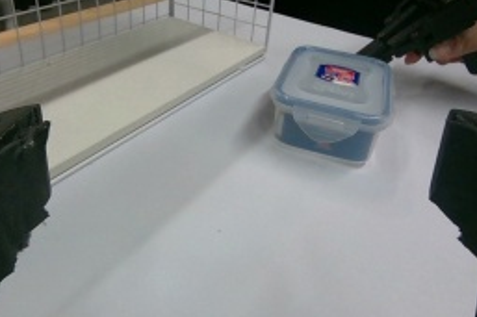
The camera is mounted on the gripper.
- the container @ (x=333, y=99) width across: 9.3 cm.
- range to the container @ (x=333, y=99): 32.6 cm.
